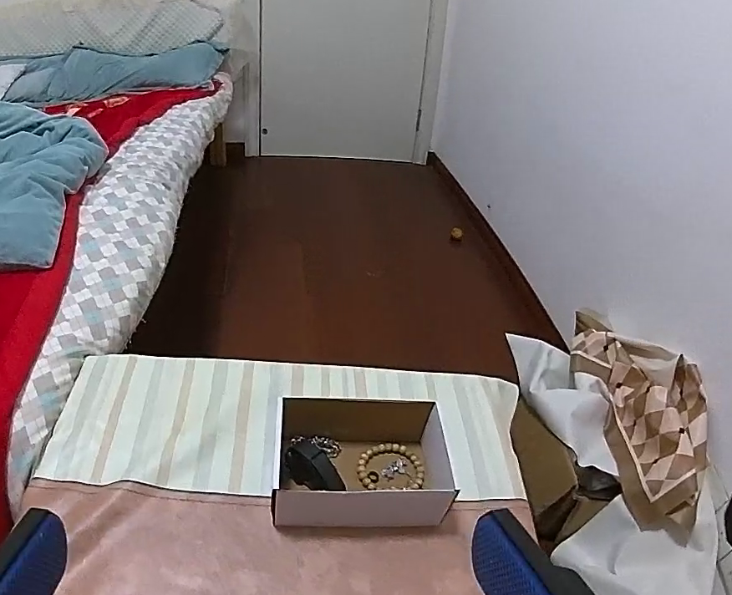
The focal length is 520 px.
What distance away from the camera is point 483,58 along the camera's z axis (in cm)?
194.2

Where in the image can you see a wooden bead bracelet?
[393,465]

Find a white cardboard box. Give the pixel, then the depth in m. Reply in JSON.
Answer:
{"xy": [363, 505], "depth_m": 0.467}

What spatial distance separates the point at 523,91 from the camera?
5.412 feet

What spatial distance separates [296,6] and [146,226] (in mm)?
1720

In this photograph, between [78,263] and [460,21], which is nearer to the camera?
[78,263]

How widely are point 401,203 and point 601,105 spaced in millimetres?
1162

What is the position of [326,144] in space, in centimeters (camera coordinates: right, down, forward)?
(-18.3, -79.9, 258.5)

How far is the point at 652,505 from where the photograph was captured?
796 mm

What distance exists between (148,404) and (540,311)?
1325 millimetres

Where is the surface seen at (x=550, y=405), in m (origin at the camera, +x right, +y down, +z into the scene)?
(0.396, 0.214, 1.021)

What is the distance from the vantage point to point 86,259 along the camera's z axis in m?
0.78

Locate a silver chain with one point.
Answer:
(327, 444)

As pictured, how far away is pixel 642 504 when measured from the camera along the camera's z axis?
81.4 centimetres

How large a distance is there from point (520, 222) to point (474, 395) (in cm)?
121.8

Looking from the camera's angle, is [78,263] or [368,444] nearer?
[368,444]

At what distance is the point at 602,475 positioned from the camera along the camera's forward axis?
36.05 inches

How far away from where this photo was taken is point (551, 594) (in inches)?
3.19

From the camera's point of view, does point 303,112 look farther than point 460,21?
Yes

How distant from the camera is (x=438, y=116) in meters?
2.55
